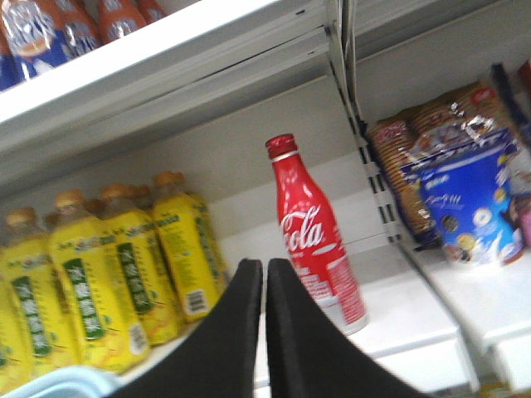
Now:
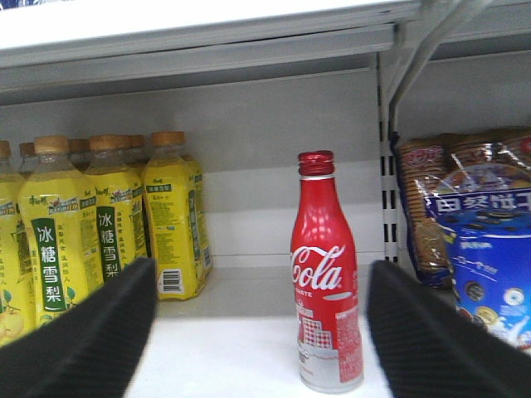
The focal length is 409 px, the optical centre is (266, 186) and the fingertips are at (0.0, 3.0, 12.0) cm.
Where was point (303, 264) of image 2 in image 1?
[290, 231]
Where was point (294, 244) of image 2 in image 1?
[280, 217]
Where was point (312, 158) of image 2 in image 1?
[275, 141]
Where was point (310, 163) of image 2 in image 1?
[275, 146]
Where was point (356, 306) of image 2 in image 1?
[344, 256]
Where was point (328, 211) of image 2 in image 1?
[299, 180]
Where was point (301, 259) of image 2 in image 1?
[287, 227]
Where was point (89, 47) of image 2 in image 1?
[79, 109]
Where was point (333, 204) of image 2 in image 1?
[302, 173]
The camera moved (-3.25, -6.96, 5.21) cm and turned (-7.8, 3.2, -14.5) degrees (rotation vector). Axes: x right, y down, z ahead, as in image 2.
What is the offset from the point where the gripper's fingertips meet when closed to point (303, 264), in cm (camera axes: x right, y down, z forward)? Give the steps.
Same point in image 1: (290, 231)
Lens distortion: small
Corrected for the turn = (290, 231) rotated by (7.8, -3.2, 14.5) degrees = (262, 177)
Shift in y = 177 - 264 = -87 px
Pixels from centre = 177 - 186 = -9 px
Depth = (focal length · move down - pixels from centre · move ahead) / shift = (409 · (-6.96) - (-9) · 5.21) / (-87) = (-2846.64 - (-46.89)) / (-87) = -2799.75 / (-87) = 32.2 cm
Right of the camera = (x - centre x) · depth / focal length = (303 - 266) · 32.2 / 409 = 2.9 cm
Down from the camera = (y - centre y) · depth / focal length = (264 - 186) · 32.2 / 409 = 6.1 cm
From the fingertips = (right, down, depth) - fingertips = (2.9, 6.1, 32.2) - (0.0, 3.0, 12.0) = (2.9, 3.1, 20.2) cm
Between the fingers? no
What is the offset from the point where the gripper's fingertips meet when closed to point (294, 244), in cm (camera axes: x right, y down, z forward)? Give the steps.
Same point in image 1: (280, 217)
Lens distortion: small
Corrected for the turn = (280, 217) rotated by (7.8, -3.2, 14.5) degrees = (256, 161)
Shift in y = 161 - 244 = -83 px
Pixels from centre = 161 - 186 = -25 px
Depth = (focal length · move down - pixels from centre · move ahead) / shift = (409 · (-6.96) - (-25) · 5.21) / (-83) = (-2846.64 - (-130.25)) / (-83) = -2716.39 / (-83) = 32.7 cm
Right of the camera = (x - centre x) · depth / focal length = (294 - 266) · 32.7 / 409 = 2.2 cm
Down from the camera = (y - centre y) · depth / focal length = (244 - 186) · 32.7 / 409 = 4.6 cm
From the fingertips = (right, down, depth) - fingertips = (2.2, 4.6, 32.7) - (0.0, 3.0, 12.0) = (2.2, 1.6, 20.7) cm
Between the fingers? no
